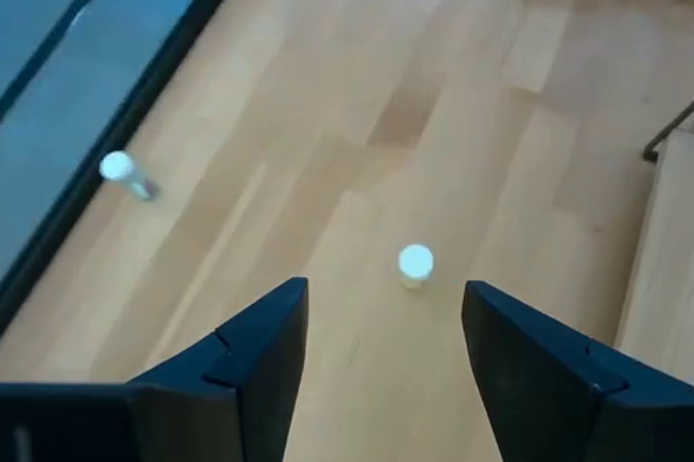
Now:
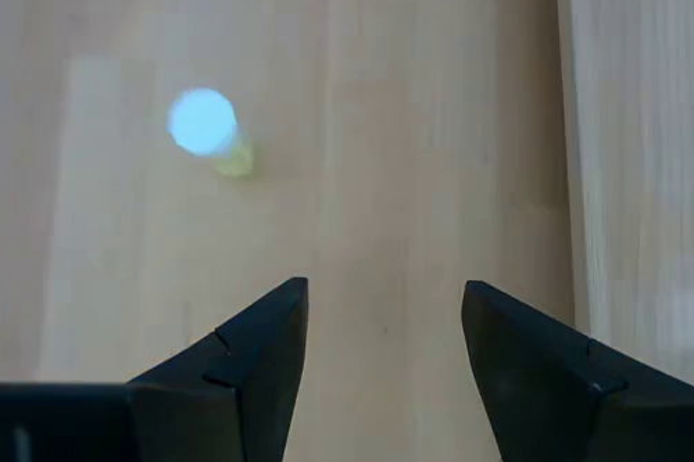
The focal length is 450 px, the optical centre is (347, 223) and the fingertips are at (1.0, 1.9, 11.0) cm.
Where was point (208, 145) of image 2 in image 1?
[415, 274]
